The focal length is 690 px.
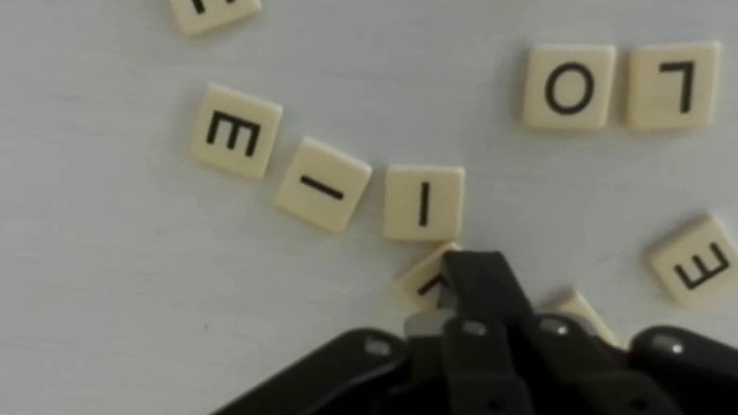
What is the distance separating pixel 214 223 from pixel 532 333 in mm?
85

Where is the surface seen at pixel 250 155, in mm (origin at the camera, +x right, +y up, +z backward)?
(-28, 12, -163)

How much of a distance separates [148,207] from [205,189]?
0.015m

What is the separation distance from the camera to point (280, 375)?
0.112 meters

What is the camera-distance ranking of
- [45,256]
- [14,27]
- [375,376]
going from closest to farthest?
[375,376] → [14,27] → [45,256]

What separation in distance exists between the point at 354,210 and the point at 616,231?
0.064 meters

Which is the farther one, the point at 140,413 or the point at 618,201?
the point at 140,413

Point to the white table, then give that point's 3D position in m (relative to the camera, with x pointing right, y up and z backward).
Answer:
(9, 264), at (-0.093, -0.015, -0.178)

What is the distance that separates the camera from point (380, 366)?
0.115m

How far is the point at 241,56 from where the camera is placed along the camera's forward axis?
0.158 meters

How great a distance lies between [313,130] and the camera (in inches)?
6.46

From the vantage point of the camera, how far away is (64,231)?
17.5 cm

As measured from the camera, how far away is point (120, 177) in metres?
0.169

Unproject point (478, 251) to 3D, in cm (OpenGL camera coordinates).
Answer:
(2.7, -1.1, -17.3)

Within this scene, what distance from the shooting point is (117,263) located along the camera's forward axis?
17.7 centimetres

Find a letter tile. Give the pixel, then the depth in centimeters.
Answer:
(422, 279), 17.5 centimeters

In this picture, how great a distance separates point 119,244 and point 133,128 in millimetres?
31

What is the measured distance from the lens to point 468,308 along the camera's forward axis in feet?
0.455

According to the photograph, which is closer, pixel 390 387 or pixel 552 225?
pixel 390 387
